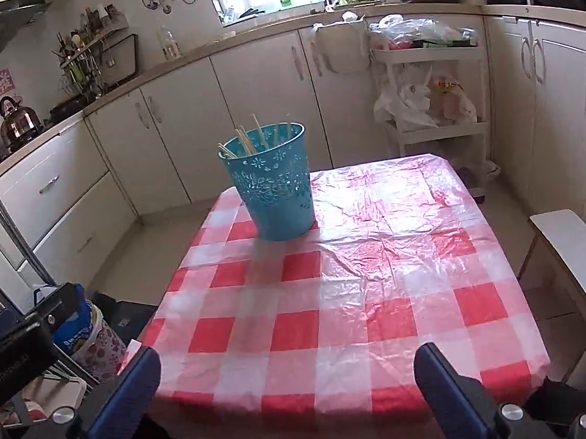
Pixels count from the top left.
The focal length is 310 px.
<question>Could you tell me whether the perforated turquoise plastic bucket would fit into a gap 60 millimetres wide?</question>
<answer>nope</answer>
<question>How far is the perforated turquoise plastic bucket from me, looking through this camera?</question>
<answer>~427 millimetres</answer>
